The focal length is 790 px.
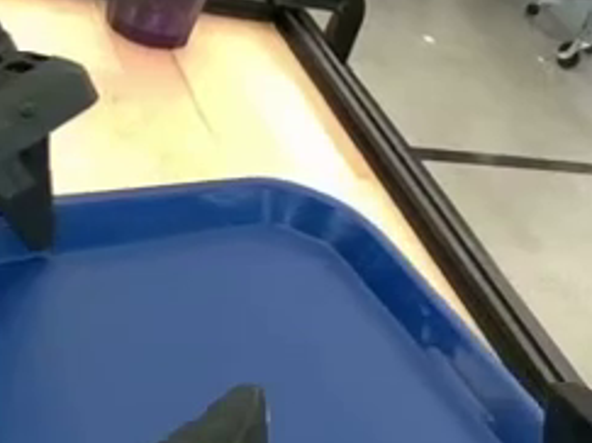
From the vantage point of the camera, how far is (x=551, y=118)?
297.0cm

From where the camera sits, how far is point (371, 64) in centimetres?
279.6

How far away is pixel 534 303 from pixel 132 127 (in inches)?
66.54

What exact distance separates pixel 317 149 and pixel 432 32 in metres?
2.81

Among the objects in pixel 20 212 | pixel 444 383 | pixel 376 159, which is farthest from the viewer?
pixel 376 159

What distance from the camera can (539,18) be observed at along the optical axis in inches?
152.03

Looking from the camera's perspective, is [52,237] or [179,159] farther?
[179,159]

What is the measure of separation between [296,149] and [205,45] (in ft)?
0.45

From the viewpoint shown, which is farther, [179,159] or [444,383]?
[179,159]

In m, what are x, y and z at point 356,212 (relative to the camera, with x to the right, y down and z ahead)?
(0.038, -0.005, 0.480)

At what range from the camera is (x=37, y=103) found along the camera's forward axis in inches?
12.47

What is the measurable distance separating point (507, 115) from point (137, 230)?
2600 mm

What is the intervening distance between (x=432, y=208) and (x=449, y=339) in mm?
121

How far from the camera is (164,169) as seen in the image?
48.6cm

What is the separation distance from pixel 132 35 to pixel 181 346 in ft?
0.98

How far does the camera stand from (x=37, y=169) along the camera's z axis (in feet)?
1.19

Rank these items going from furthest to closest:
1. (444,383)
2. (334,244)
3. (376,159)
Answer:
(376,159) → (334,244) → (444,383)

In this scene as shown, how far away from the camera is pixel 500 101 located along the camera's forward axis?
2929 millimetres

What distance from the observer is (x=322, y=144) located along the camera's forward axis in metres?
0.57

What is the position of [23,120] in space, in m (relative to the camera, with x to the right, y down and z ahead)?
(-0.106, -0.039, 0.312)

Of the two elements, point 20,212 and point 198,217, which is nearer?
point 20,212

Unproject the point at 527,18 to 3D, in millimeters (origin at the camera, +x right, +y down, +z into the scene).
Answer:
(1121, -976, 3803)

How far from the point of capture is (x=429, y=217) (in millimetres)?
518
